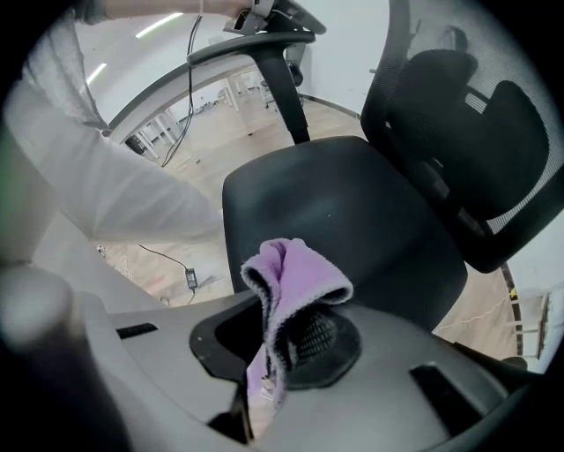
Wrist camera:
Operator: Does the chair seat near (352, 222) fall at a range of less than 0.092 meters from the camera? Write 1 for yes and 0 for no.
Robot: 0
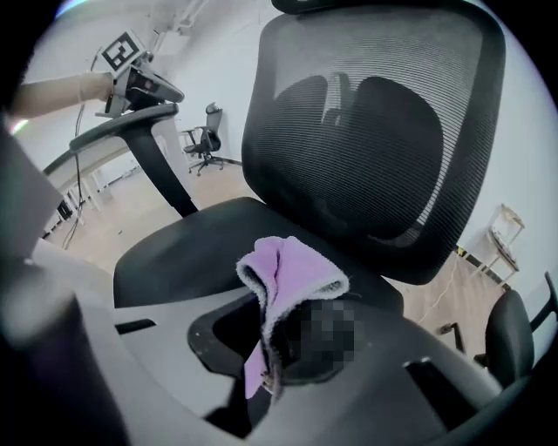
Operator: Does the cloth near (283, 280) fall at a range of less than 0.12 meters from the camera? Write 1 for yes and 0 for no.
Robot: 1
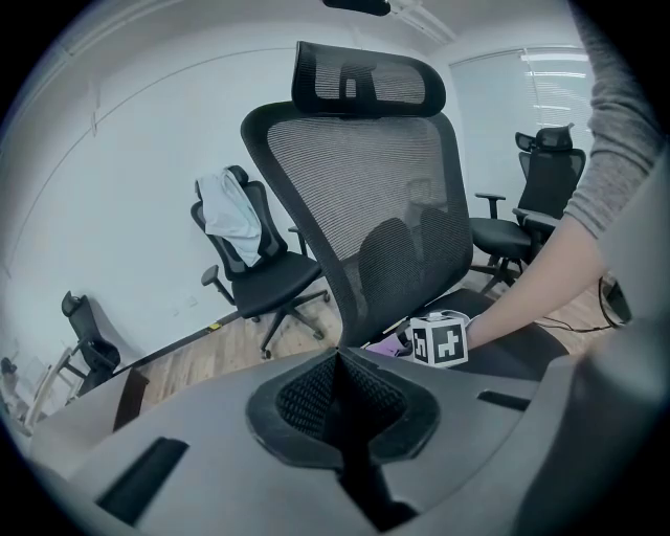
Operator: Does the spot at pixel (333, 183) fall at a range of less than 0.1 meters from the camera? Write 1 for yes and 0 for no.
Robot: 0
